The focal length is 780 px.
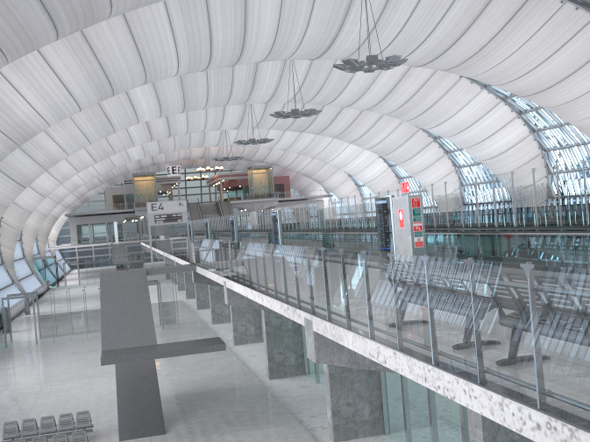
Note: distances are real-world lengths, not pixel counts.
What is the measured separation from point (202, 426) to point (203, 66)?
92.7 ft

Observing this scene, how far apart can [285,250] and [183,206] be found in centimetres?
1845

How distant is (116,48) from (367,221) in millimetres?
20159

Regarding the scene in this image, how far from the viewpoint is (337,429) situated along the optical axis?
889 inches

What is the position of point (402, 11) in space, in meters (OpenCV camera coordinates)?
(6.32, -12.27, 45.16)

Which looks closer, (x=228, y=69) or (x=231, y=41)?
(x=231, y=41)

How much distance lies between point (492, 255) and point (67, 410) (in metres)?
19.4

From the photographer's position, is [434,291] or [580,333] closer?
[580,333]

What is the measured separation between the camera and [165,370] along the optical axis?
36.0 m

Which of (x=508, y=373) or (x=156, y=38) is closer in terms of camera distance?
(x=508, y=373)

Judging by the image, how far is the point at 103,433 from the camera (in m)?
25.7

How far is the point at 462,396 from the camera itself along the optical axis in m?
6.81

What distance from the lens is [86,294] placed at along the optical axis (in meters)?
49.6

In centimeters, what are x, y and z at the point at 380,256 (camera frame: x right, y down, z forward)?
(95, 39, 867)

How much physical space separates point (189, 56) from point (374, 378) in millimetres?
28144

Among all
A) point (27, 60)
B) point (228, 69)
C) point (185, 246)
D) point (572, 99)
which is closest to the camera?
point (185, 246)

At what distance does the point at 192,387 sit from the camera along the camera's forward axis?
104 feet

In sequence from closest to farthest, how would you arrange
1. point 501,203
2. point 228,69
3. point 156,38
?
point 501,203
point 156,38
point 228,69

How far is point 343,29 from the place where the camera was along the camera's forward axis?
4620 centimetres

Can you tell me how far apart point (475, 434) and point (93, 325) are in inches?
1572

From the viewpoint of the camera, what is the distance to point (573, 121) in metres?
55.3

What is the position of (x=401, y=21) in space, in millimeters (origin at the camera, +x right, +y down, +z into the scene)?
(6386, -11930, 46021)

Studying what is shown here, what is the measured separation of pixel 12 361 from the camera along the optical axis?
4299 cm
